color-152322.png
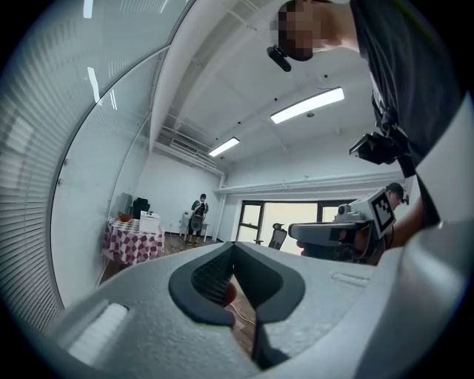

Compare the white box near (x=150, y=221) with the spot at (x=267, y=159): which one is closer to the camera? Looks like the white box near (x=150, y=221).
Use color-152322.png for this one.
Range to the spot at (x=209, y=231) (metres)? Looks like 4.48 metres.
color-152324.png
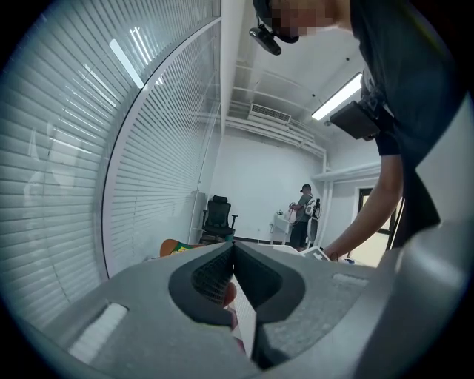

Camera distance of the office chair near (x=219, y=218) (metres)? 2.36 metres.
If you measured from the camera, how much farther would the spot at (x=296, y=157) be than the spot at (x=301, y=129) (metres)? It's 0.54 metres farther away.
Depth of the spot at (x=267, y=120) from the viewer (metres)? Maybe 2.26 metres.
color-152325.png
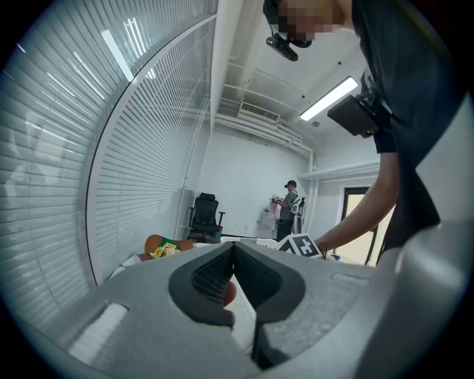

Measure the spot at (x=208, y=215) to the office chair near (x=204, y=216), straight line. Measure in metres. It comes to 0.07 metres.
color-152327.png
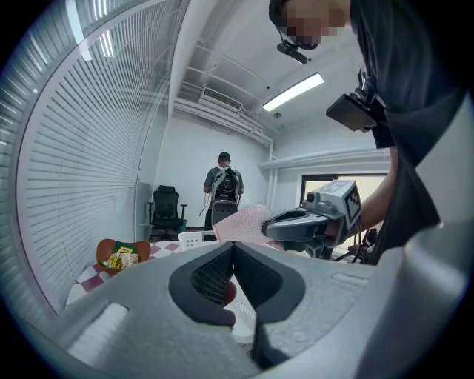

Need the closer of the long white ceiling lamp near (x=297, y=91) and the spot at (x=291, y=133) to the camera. The nearer one is the long white ceiling lamp near (x=297, y=91).
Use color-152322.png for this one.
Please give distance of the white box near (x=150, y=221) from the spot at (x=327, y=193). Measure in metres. About 3.44 metres apart.
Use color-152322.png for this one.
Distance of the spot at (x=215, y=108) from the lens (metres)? It's roughly 2.38 metres from the lens.
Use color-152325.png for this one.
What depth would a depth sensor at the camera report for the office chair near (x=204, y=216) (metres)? Roughly 2.32 metres.
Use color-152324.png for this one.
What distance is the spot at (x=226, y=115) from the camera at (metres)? Looks like 2.26 metres.
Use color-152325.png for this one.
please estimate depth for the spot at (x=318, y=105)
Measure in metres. Somewhere near 1.39 metres.
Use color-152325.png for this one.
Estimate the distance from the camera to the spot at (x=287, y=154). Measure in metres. I'd say 3.18 metres.
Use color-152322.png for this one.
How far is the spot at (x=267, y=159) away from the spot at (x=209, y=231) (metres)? About 3.63 metres.
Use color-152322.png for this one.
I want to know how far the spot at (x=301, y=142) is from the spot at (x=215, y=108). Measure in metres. I'd say 2.48 metres.
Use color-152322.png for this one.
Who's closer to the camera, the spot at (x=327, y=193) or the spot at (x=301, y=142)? That would be the spot at (x=327, y=193).
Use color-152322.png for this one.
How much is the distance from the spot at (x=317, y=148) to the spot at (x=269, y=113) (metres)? Straight line: 1.50 metres.
